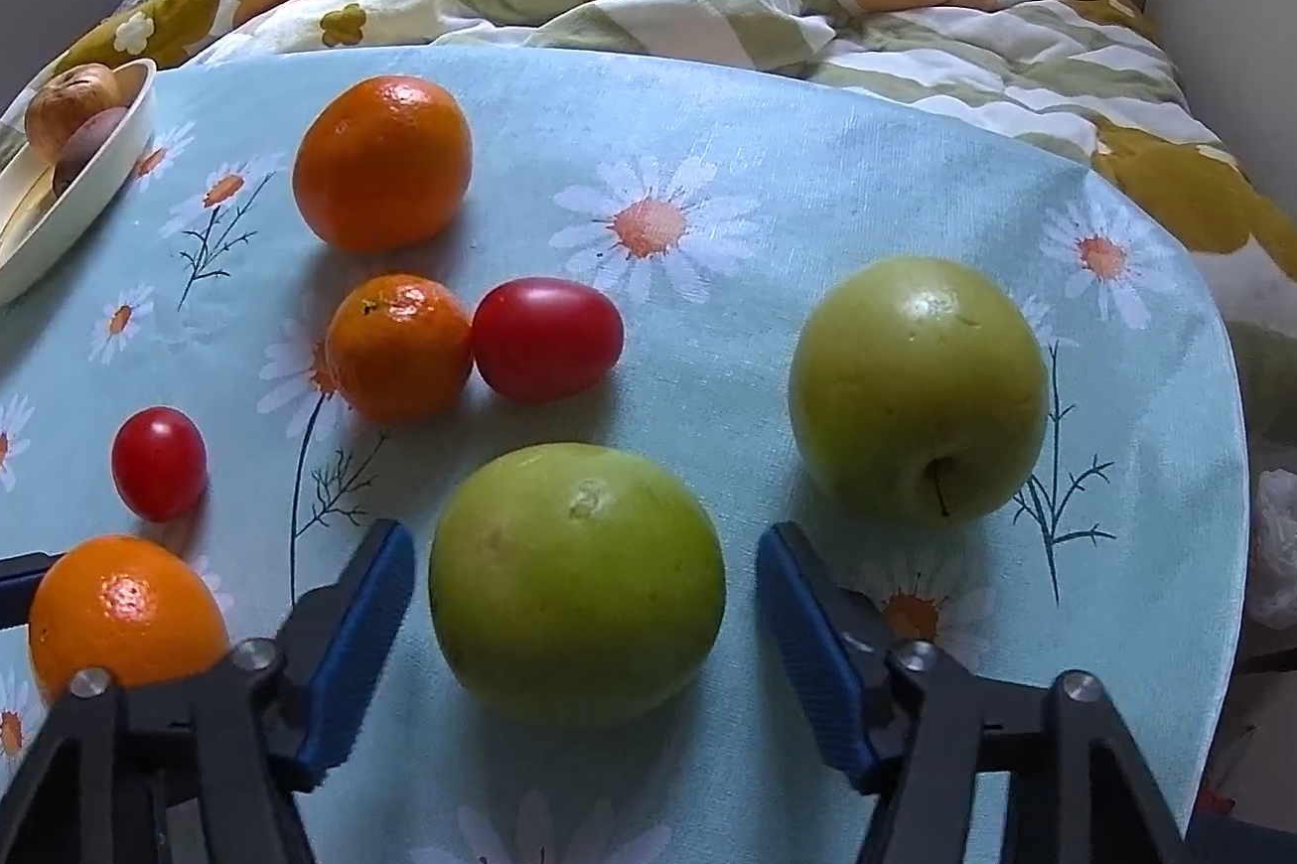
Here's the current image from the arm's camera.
Question: If a gradient fades the image to black at its bottom edge, which of the red cherry tomato @ 548,339 or the green apple @ 576,562 would be dimmed more?
A: the red cherry tomato
B: the green apple
Answer: B

Question: Should the camera swing left or right to bring the smaller orange fruit @ 399,352 toward the centre of the view?
A: left
B: right
Answer: A

